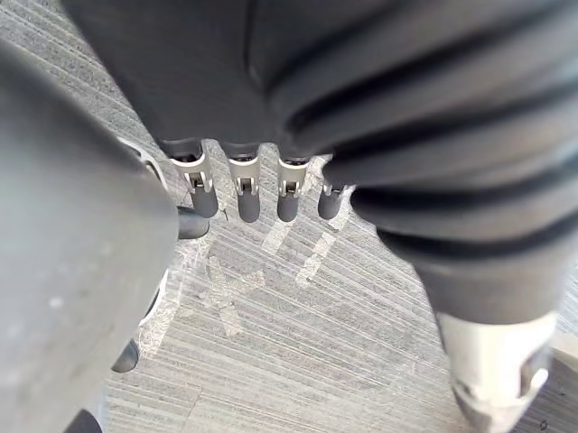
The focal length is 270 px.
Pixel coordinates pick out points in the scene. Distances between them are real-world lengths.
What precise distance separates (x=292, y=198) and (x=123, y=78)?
10.6cm

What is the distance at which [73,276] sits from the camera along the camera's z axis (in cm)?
10.1

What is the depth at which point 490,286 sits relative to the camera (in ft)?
0.263

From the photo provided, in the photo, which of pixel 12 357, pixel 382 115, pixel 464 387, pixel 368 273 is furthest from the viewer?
pixel 368 273

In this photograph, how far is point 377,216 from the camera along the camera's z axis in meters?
0.078

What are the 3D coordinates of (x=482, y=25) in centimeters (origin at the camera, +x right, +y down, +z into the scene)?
(3.2, -3.4, 4.7)

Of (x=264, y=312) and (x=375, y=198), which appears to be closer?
(x=375, y=198)

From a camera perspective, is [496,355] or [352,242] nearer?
[496,355]

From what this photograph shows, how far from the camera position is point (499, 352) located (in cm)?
9.4

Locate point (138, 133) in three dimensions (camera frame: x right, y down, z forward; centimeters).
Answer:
(-31.1, -17.4, 53.3)

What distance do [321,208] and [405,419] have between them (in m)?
0.940

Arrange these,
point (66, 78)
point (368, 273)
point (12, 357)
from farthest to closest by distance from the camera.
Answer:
point (368, 273)
point (66, 78)
point (12, 357)

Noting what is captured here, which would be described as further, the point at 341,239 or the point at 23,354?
the point at 341,239

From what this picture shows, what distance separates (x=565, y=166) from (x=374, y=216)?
42mm

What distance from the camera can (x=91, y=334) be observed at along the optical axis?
12.1 centimetres

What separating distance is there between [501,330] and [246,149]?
109 mm

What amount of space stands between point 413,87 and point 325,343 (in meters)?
0.736

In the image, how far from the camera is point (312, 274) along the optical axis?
0.661 m

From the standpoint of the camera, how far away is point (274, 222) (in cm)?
61.2

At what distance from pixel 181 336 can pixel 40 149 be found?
617mm

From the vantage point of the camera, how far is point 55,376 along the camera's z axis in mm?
106

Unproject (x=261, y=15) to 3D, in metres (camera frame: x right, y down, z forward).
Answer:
(-0.007, -0.040, 0.053)

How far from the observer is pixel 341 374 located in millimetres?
739
